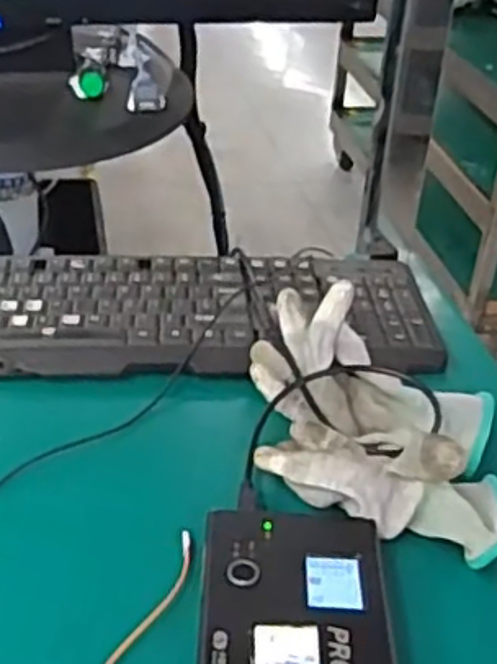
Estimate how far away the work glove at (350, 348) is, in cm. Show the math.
Edge pixels: (252, 345), (492, 424)
Physical size ~ 17.3 cm
Size in the image = sqrt((492 - 252)**2 + (424 - 345)**2) = 253 px
Focal length ~ 940 px
Depth = focal length * physical size / size in the image = 940 * 17.3 / 253 = 64.3 cm
